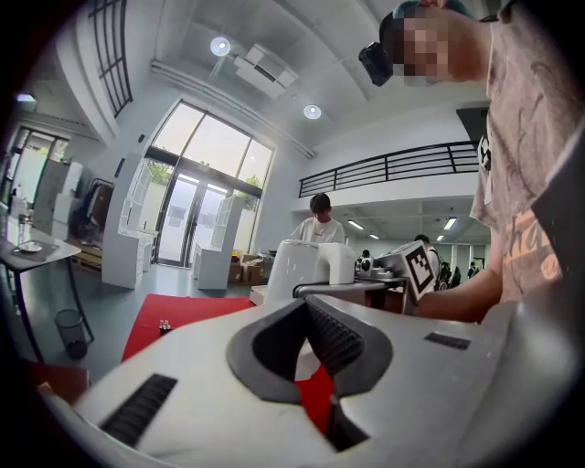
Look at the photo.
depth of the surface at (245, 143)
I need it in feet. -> The surface at (245, 143) sits about 12.6 ft away.
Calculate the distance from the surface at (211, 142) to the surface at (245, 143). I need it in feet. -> roughly 3.5 ft
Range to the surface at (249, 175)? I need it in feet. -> The surface at (249, 175) sits about 13.1 ft away.
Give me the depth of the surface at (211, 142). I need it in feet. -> 10.3 ft or so.
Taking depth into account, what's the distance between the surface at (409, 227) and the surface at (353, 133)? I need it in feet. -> Looks like 12.3 ft.
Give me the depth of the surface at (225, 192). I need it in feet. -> 12.0 ft from the camera.
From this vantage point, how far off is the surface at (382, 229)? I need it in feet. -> Looks like 17.2 ft.
